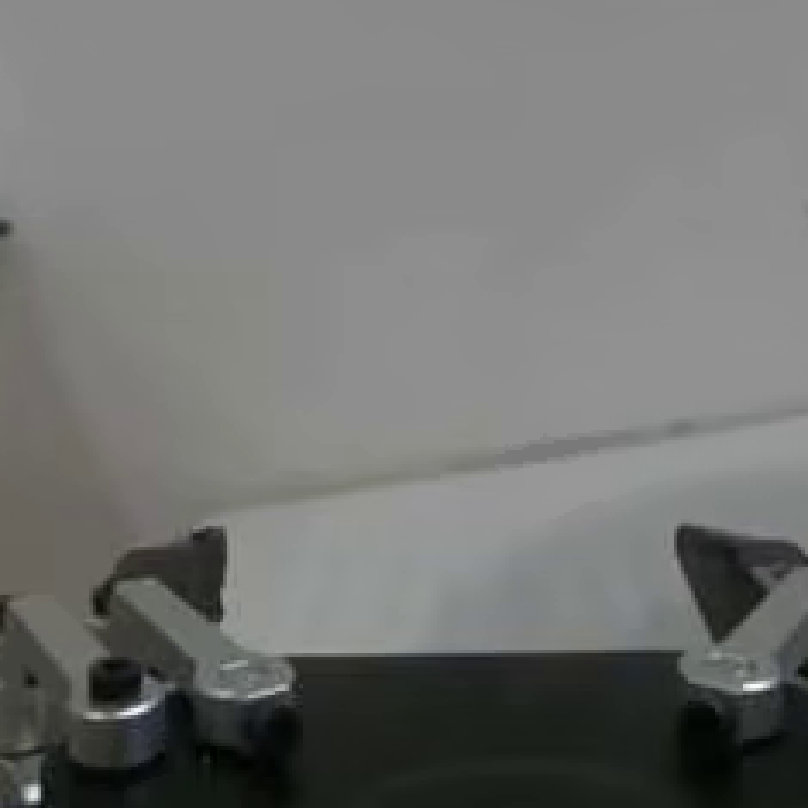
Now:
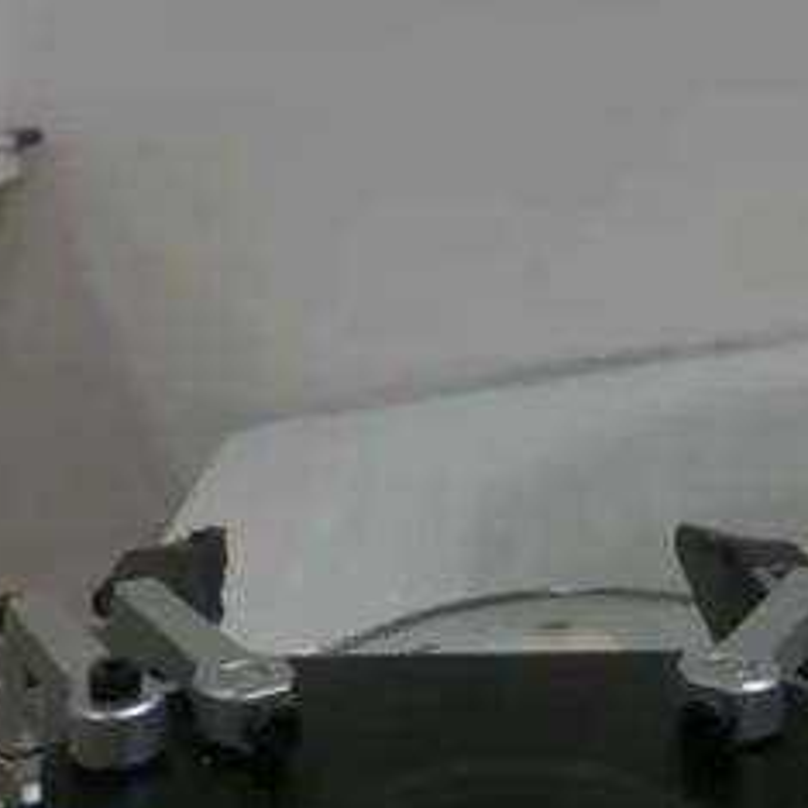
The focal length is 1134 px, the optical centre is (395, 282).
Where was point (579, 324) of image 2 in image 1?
[544, 410]
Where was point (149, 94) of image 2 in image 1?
[117, 187]
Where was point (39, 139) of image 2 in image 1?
[6, 231]
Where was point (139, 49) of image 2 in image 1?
[106, 144]
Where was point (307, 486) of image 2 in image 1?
[276, 579]
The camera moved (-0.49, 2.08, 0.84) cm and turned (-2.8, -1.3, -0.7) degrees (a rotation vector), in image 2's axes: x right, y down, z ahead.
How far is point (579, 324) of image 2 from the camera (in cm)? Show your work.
Same point in image 1: (544, 410)
Lens distortion: small
Without the rotation = (544, 410) rotated by (2.8, 1.3, 0.7) degrees = (568, 356)
Disparity in y = 356 - 324 = 32 px
Pixels from centre = 356 - 282 = 74 px
Depth = (focal length * move down - pixels from centre * move ahead) / disparity = (1134 * 2.08 - 74 * 0.84) / 32 = (2358.72 - 62.16) / 32 = 2296.56 / 32 = 71.8 cm
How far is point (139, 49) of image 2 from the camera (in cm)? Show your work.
Same point in image 1: (106, 144)
Lens distortion: small
Without the rotation = (106, 144) rotated by (2.8, 1.3, 0.7) degrees = (133, 85)
Disparity in y = 85 - 49 = 36 px
Pixels from centre = 85 - 282 = -197 px
Depth = (focal length * move down - pixels from centre * move ahead) / disparity = (1134 * 2.08 - (-197) * 0.84) / 36 = (2358.72 - (-165.48)) / 36 = 2524.2 / 36 = 70.1 cm
